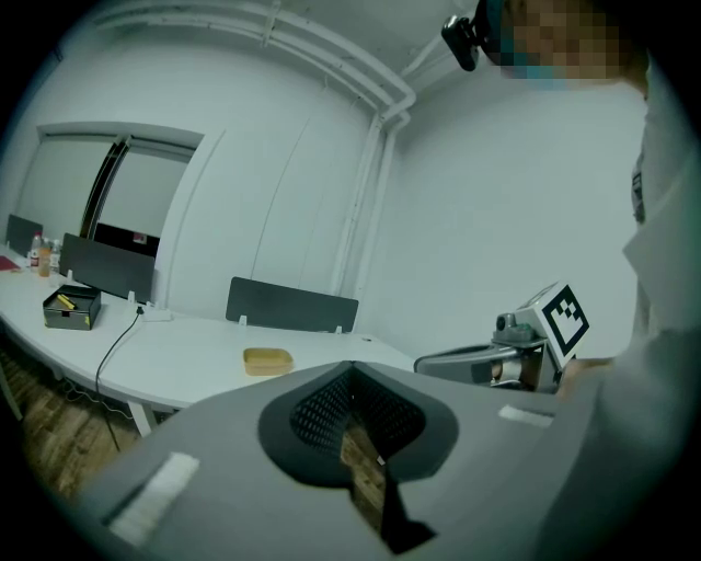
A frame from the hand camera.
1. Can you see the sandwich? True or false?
false
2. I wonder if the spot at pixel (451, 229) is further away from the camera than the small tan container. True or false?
true
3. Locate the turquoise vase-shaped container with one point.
I'd need a view that shows the turquoise vase-shaped container, and this one doesn't.
